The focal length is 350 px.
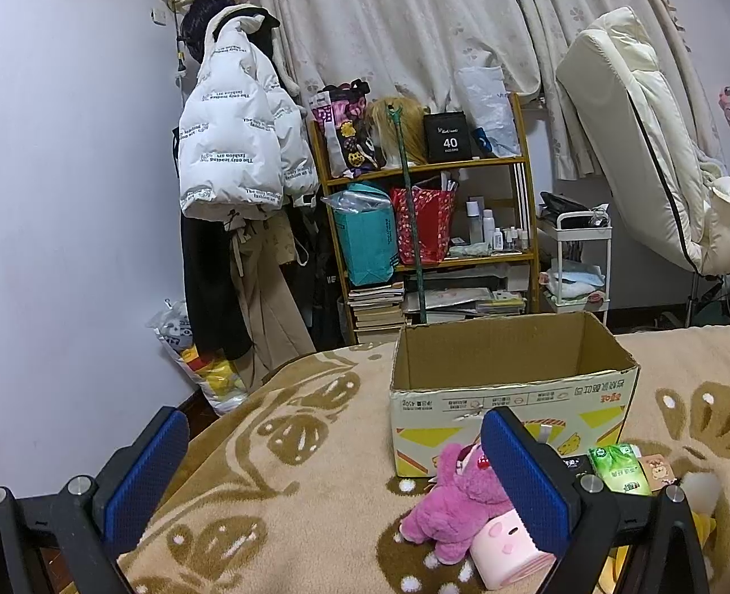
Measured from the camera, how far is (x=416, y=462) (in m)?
0.32

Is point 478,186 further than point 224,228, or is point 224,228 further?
point 478,186

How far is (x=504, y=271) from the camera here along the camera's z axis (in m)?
1.20

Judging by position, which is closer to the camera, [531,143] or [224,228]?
[224,228]

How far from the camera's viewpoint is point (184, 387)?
118.0cm

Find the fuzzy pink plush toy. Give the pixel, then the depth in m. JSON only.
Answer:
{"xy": [453, 506], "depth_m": 0.219}

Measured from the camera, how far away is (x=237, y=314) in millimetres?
1093

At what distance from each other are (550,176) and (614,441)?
1244mm

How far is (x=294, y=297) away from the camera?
1.23 m

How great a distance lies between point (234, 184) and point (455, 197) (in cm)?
75.9

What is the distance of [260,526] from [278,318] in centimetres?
93.4

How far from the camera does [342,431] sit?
16.66 inches

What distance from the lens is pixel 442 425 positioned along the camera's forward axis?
0.966 feet

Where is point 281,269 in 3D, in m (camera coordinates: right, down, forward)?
(-0.294, -0.098, 1.212)

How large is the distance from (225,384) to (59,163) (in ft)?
3.10

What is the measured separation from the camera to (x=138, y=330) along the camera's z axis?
3.252 ft

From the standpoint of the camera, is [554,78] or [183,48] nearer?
[554,78]

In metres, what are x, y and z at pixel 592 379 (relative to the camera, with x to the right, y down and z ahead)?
(0.204, 0.070, 0.255)

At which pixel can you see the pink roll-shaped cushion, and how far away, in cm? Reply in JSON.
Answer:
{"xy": [506, 552], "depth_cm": 18.9}
